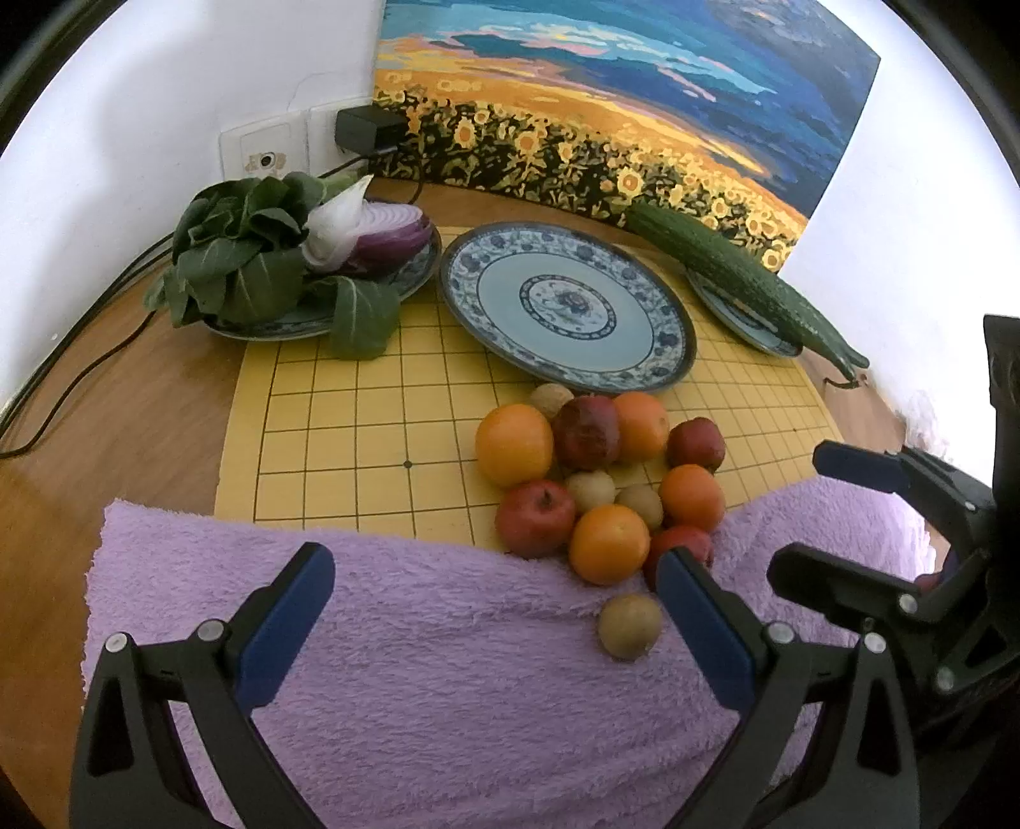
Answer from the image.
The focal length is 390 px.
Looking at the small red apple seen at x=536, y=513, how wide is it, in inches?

1.2

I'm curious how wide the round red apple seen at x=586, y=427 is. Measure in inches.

1.1

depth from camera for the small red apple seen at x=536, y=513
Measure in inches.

5.5

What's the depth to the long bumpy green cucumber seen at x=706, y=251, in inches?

10.8

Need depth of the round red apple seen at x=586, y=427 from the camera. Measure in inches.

6.0

